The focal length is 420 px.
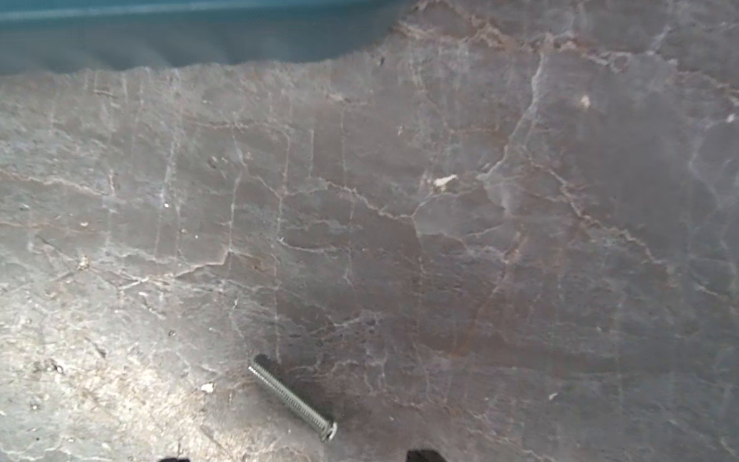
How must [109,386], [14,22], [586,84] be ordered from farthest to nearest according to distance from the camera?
[586,84], [109,386], [14,22]

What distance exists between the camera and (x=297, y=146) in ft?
0.42

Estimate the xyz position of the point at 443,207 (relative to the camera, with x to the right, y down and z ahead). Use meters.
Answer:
(0.022, -0.007, 0.139)

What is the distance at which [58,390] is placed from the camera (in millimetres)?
118

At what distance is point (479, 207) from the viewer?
0.14 m

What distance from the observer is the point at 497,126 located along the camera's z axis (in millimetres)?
141

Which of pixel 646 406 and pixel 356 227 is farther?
pixel 646 406

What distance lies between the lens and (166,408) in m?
0.12

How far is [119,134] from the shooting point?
4.68 inches

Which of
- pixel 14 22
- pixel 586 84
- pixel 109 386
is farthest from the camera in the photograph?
pixel 586 84

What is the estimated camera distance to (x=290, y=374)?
132 mm

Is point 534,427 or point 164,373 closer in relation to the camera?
point 164,373

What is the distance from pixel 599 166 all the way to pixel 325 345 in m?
0.10

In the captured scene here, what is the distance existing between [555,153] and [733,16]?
0.216 feet

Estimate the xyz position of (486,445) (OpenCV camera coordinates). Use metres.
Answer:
(0.037, 0.066, 0.145)

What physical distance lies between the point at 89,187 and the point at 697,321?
0.650 ft

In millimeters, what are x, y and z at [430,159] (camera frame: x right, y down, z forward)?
(18, -20, 137)

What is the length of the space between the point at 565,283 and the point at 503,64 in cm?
6.7

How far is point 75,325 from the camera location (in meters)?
0.12

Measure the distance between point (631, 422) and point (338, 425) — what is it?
0.10m

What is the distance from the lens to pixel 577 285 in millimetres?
148

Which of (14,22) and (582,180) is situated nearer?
(14,22)

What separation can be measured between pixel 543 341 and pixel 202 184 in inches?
4.68
